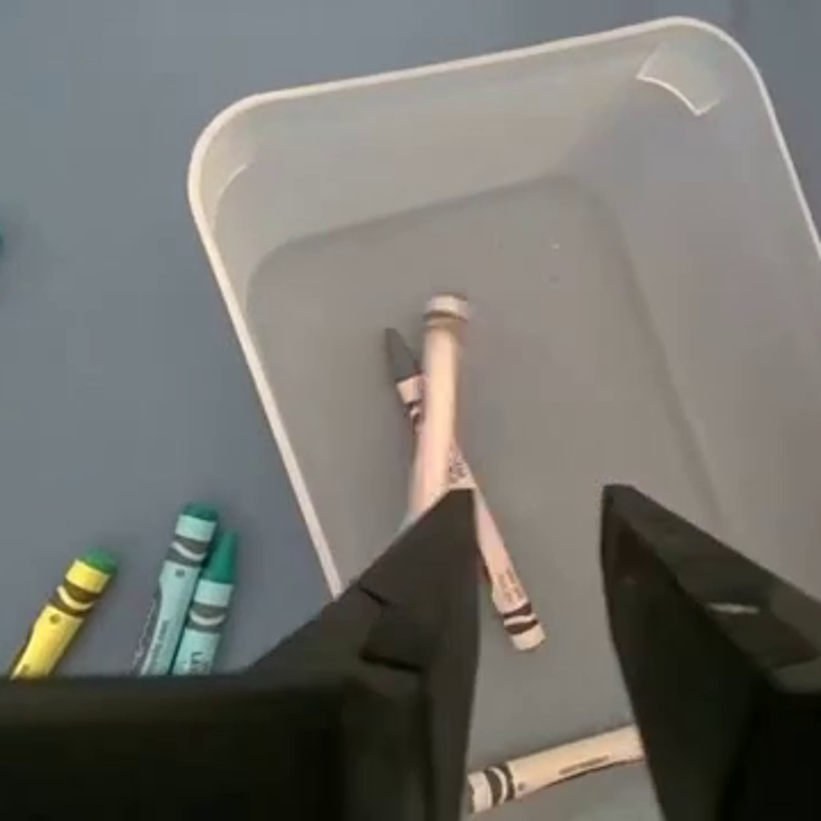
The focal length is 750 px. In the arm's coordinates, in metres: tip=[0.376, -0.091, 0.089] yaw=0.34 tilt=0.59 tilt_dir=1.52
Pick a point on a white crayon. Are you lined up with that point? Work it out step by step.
White crayon: at (441, 423)
Where the gripper would land: (419, 534)
Gap right in the image ≈ 0.004 m
Gap up in the image ≈ 0.028 m
Image right, in the arm's axes = (cos(yaw), sin(yaw)) = (cos(0.34), sin(0.34)) = (0.943, 0.333)
Image up, in the arm's axes = (-sin(yaw), cos(yaw)) = (-0.333, 0.943)
Move = gap right × image right + gap up × image up = 0.004 × (0.943, 0.333) + 0.028 × (-0.333, 0.943) = (-0.006, 0.028) m
Target = tip + move = (0.376, -0.091) + (-0.006, 0.028) = (0.370, -0.063) m
Distance to move = √((-0.006)² + 0.028²) = 0.029 m
Lined up (within 0.02 m)? 0.029 ≥ 0.02, so no
